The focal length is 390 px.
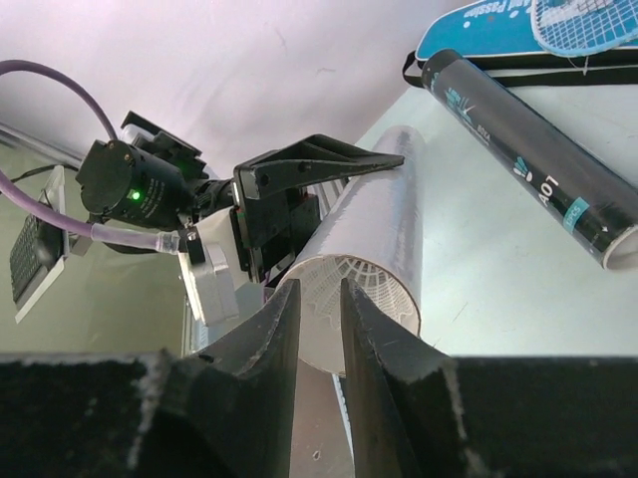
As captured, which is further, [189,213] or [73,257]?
[73,257]

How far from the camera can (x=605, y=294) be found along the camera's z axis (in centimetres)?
34.9

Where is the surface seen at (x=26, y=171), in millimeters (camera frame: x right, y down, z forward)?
(-547, -129, 710)

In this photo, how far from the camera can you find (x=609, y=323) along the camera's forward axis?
1.110 ft

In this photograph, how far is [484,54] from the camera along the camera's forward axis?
566 millimetres

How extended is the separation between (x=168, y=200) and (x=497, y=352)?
0.349 metres

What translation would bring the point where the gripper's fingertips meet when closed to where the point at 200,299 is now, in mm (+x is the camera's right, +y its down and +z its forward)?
(-72, 18, 82)

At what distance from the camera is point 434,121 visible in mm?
611

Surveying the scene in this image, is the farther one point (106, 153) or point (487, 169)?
point (487, 169)

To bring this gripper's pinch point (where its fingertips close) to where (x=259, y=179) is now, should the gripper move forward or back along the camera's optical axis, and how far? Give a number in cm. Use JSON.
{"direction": "forward", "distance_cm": 10.6}

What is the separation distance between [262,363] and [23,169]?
2.785ft

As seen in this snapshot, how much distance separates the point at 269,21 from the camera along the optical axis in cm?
63.7

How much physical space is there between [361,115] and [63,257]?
0.604m

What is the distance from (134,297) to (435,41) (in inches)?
35.76

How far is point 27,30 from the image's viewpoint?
1.890ft

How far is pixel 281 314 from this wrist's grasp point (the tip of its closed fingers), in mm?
48

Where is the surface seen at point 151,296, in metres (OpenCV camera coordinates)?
(-0.455, 0.145, 1.024)

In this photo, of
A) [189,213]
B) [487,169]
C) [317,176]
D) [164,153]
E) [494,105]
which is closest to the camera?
[317,176]

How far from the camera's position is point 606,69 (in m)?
0.429

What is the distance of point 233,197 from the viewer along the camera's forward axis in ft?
0.891

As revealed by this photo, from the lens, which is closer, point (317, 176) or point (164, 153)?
point (317, 176)

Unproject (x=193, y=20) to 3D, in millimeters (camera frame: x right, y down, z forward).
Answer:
(-206, -351, 613)

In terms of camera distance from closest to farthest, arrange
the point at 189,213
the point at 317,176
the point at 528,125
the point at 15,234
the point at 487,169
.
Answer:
the point at 317,176 → the point at 189,213 → the point at 528,125 → the point at 487,169 → the point at 15,234

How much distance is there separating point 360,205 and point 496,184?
32.4 centimetres

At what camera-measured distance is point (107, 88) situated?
2.154 ft

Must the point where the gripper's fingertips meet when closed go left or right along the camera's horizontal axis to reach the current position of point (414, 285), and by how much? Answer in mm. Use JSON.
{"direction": "right", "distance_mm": 40}

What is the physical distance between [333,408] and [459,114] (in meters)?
0.431
